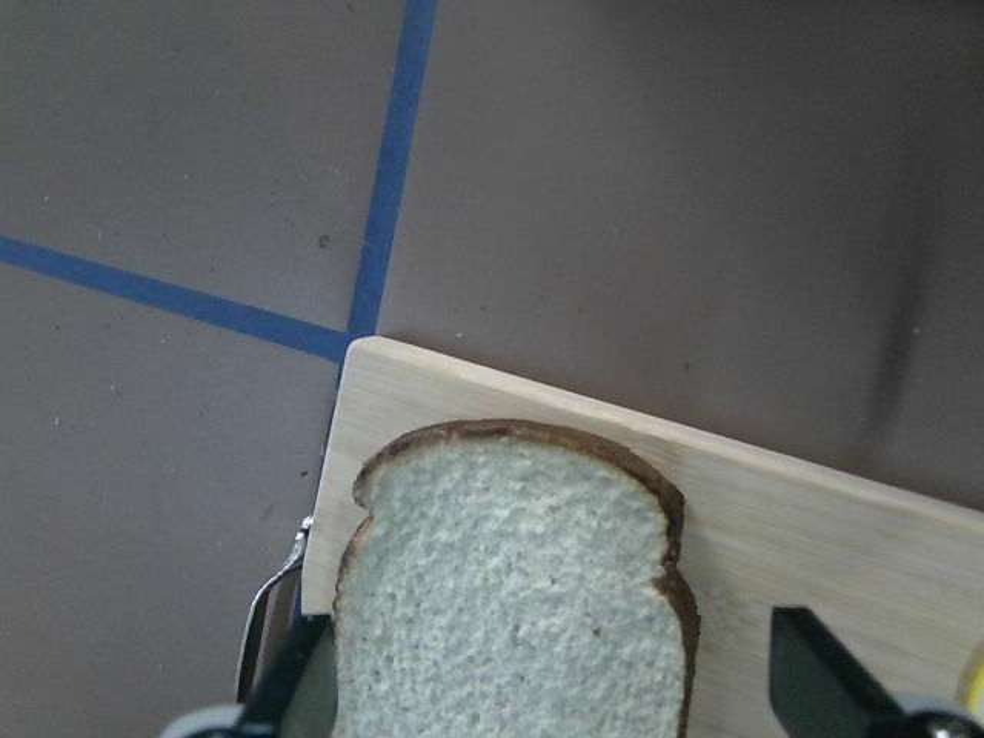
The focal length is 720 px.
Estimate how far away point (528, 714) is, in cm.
19.0
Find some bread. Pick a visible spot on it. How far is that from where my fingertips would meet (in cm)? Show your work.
Where the fingertips would meet: at (547, 626), depth ≈ 16.0 cm
Bread: at (514, 600), depth ≈ 18.8 cm
Ahead = object depth − fingertip depth = 18.8 − 16.0 = 2.8 cm
Right of the fingertips ≈ -0.7 cm
Down from the fingertips ≈ 0.3 cm
Distance = √(ahead² + right² + down²) = √(2.8² + (-0.7)² + 0.3²) = 2.9 cm
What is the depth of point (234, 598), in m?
0.254
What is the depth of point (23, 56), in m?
0.260
